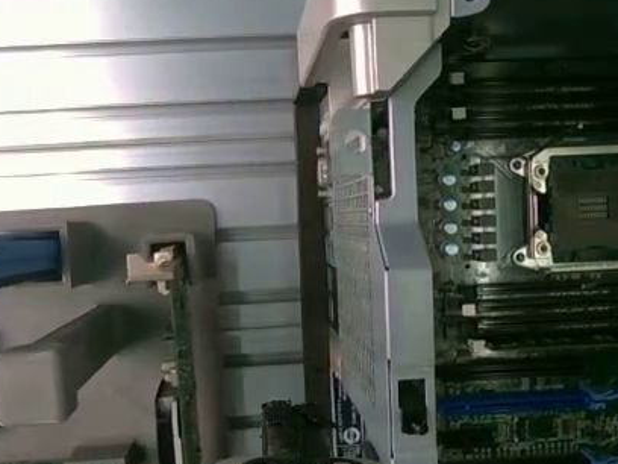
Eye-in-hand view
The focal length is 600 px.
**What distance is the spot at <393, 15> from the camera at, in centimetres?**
Somewhere near 21.2 centimetres.

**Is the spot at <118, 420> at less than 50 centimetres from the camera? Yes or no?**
Yes

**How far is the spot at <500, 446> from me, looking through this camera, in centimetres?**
It's roughly 37.4 centimetres from the lens.

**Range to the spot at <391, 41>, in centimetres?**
About 21.3 centimetres.

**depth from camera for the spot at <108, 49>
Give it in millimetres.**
Roughly 362 millimetres from the viewpoint.

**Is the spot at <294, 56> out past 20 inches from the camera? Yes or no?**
No

